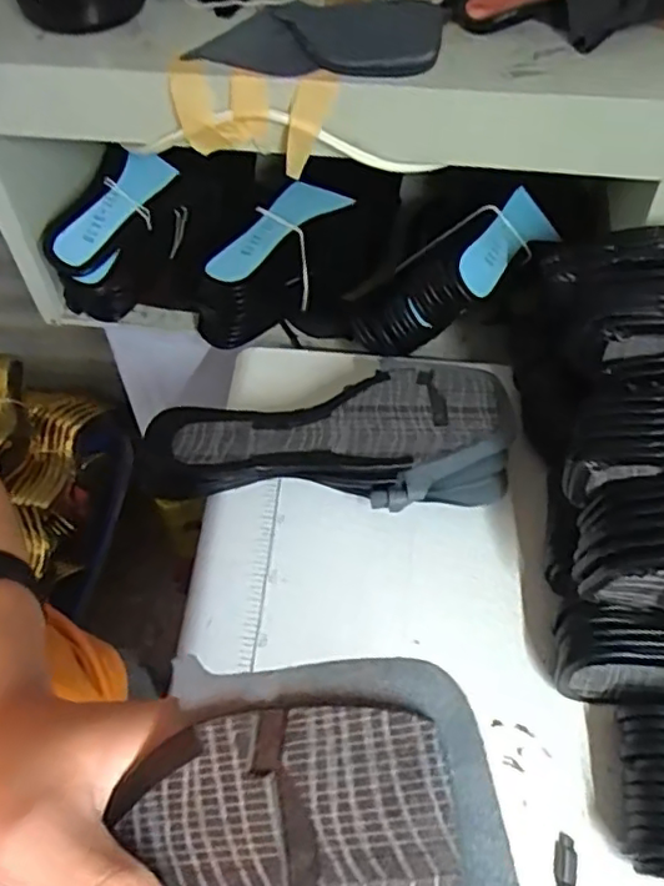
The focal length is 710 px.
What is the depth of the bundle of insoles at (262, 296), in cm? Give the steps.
Opposite edges: (303, 182), (226, 349)
Physical span ≈ 18.6 cm
Span in the image = √((303 - 226)² + (349 - 182)²) = 184 px
Depth = focal length × physical span / span in the image = 710 × 18.6 / 184 = 71.8 cm
